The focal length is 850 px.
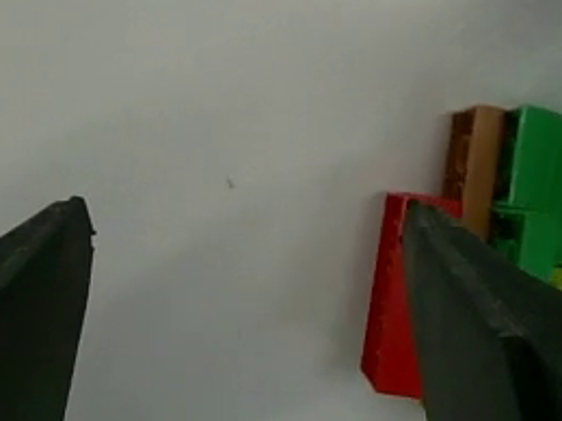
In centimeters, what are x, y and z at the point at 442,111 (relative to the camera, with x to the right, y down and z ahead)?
(5.7, -3.6, 30.1)

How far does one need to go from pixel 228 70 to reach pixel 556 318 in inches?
8.65

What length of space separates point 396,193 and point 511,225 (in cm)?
5.1

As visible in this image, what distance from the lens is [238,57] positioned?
29.6cm

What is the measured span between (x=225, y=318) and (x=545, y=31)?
155 mm

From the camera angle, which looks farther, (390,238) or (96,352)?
(96,352)

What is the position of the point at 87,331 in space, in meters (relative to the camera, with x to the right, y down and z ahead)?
(-0.072, 0.044, 0.320)

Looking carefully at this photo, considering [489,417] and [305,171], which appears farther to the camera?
[305,171]

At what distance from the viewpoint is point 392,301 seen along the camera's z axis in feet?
0.909

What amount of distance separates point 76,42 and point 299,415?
0.526 feet

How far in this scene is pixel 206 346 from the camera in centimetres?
32.1

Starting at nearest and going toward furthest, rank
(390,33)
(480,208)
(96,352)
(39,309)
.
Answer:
(39,309), (480,208), (390,33), (96,352)

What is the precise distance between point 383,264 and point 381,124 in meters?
0.049

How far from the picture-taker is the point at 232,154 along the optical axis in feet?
0.999

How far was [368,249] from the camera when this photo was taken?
12.31 inches

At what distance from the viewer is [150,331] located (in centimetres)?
32.0

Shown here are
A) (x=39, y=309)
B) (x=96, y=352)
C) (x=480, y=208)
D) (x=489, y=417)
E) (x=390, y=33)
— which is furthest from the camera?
(x=96, y=352)

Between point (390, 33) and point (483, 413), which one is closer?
point (483, 413)

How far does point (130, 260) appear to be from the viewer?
31.4 cm

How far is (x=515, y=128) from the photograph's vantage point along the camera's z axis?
0.264 m

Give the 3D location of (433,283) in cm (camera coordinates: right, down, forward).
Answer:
(2.1, 1.0, 11.8)

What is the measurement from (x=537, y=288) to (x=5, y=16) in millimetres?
243

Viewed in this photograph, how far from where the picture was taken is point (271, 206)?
30.9 centimetres
